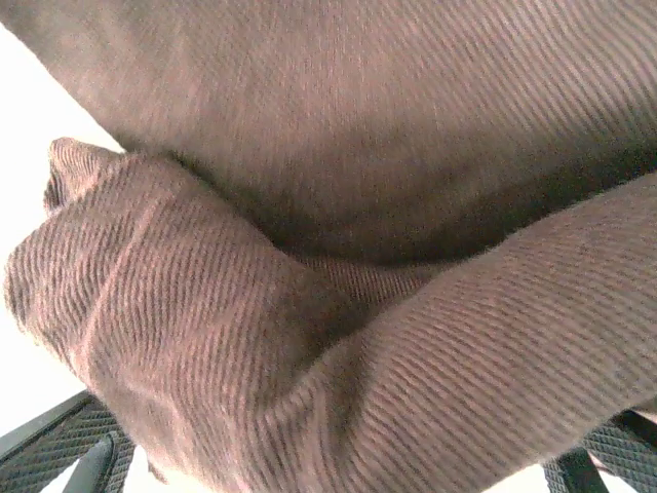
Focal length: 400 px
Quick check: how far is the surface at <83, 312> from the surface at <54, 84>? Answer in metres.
0.079m
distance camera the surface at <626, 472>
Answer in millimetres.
63mm
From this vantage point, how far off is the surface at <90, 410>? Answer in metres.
0.077m
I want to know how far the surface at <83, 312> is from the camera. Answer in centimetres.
8.0cm
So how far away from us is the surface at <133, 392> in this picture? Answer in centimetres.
7.7cm
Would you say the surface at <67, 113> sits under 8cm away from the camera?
no
